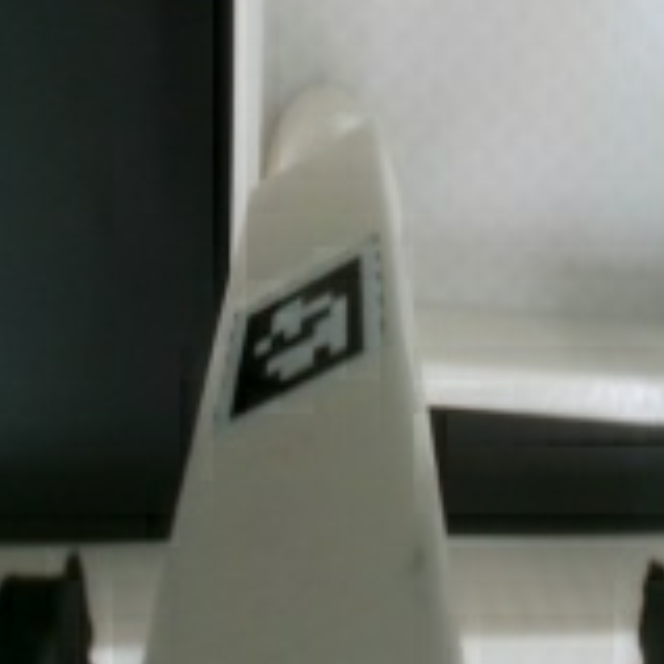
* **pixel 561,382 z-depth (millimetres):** 199
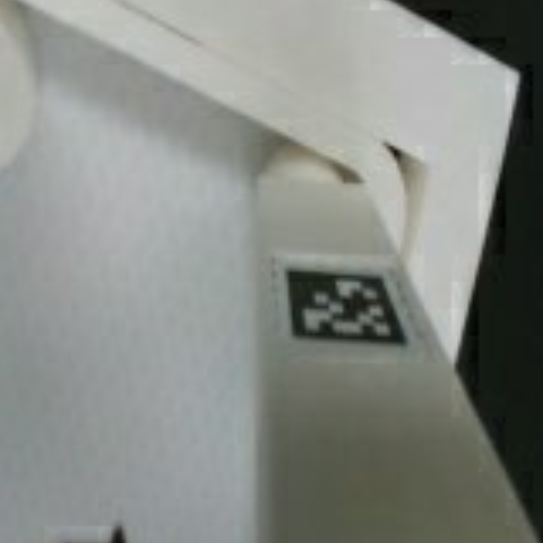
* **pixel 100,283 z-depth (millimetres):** 183
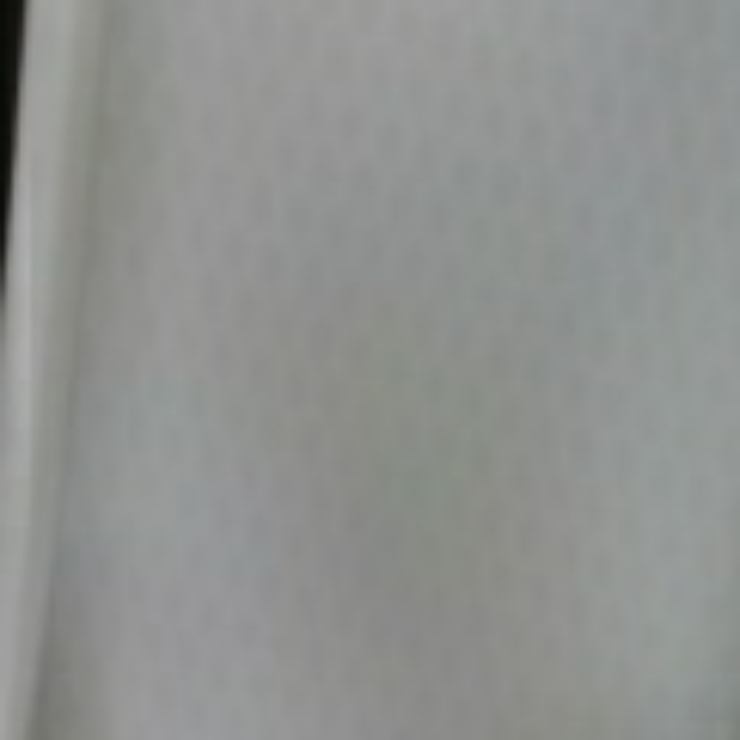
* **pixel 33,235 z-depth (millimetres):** 140
